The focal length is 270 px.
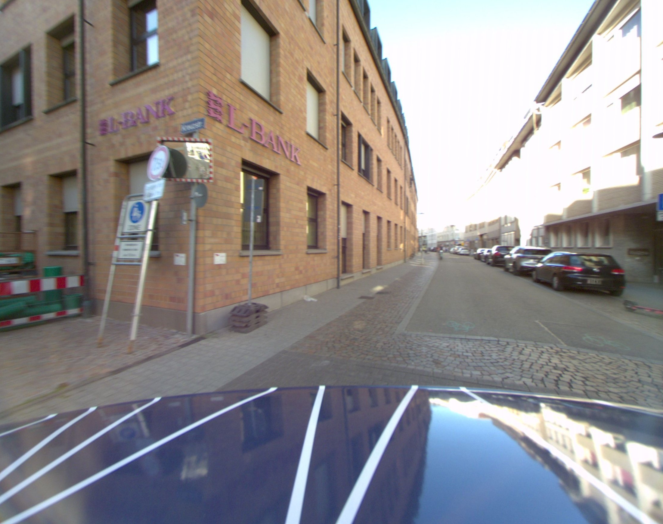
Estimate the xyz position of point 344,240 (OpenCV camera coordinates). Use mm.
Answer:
(564, -1031, 12680)

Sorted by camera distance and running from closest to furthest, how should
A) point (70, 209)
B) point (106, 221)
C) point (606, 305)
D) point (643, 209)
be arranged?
point (106, 221) < point (70, 209) < point (606, 305) < point (643, 209)

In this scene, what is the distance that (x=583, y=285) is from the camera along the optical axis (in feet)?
31.1

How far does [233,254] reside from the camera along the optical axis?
5.63m

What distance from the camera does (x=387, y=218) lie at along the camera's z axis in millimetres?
19408

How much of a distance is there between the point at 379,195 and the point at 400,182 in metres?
8.24

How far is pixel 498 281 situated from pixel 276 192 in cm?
1130

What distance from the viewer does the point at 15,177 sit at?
753 centimetres

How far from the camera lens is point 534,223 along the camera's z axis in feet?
77.7

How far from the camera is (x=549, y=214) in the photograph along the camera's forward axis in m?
19.7

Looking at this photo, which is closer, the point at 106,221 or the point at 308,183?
the point at 106,221

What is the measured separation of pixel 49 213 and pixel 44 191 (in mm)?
581

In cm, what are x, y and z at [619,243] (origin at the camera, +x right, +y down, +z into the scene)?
(1311, -85, 1293)

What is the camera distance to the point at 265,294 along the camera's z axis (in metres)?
6.69

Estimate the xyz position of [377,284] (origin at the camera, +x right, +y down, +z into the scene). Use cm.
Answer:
(208, 99, 1267)

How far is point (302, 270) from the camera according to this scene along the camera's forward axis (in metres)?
8.37

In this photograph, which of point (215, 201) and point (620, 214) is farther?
point (620, 214)

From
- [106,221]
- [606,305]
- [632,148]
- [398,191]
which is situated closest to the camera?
[106,221]

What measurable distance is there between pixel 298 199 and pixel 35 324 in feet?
21.1

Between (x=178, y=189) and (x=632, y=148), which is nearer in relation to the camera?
(x=178, y=189)

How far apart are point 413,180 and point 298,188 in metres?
40.9

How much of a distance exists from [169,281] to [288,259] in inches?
124

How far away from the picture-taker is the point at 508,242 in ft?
110
